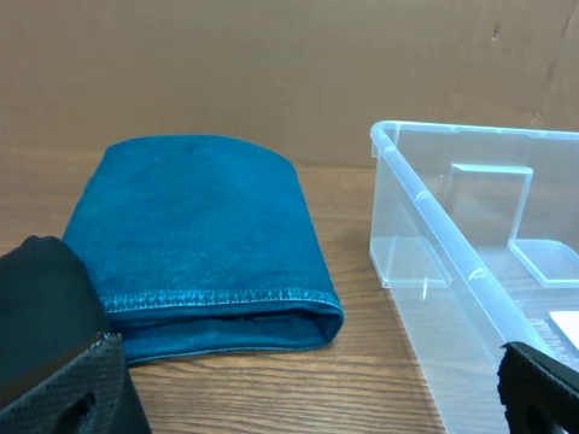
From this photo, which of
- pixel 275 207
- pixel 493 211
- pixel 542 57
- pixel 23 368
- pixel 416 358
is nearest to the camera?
pixel 23 368

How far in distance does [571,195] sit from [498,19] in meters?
0.27

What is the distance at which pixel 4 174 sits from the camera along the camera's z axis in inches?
20.59

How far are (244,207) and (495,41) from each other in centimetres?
43.8

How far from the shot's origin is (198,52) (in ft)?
1.78

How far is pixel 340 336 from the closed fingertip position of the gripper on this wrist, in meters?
0.23

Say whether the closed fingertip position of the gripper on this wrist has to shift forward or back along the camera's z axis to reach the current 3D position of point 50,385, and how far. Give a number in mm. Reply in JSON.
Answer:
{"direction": "back", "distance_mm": 23}

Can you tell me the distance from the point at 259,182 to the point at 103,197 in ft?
0.49

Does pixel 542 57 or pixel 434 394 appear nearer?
pixel 434 394

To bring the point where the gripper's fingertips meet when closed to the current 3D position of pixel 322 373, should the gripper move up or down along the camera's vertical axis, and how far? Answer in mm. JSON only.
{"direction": "down", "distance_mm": 80}

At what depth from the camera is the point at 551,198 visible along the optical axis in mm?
417

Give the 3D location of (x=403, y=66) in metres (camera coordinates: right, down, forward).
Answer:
(0.163, -0.214, 0.549)

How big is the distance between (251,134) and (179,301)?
373mm

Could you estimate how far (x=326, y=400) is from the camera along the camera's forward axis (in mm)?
266

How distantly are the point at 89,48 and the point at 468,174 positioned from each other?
0.51 metres

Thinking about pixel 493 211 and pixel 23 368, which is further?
pixel 493 211

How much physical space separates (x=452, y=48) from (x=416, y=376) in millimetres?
454

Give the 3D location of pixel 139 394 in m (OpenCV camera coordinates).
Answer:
(-0.100, 0.118, 0.264)

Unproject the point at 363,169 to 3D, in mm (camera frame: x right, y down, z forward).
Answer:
(117, -75, 612)

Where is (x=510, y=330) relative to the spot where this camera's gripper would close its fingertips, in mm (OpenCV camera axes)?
(87, 13, 60)

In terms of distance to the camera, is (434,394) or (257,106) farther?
(257,106)

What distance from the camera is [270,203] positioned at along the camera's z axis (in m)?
0.38

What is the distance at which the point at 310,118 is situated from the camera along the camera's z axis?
587 mm

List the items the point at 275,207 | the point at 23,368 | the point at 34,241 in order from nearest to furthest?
the point at 23,368, the point at 34,241, the point at 275,207

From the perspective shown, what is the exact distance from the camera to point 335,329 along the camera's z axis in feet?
0.97

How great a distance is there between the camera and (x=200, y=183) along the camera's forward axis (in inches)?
15.53

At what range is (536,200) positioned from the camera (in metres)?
0.42
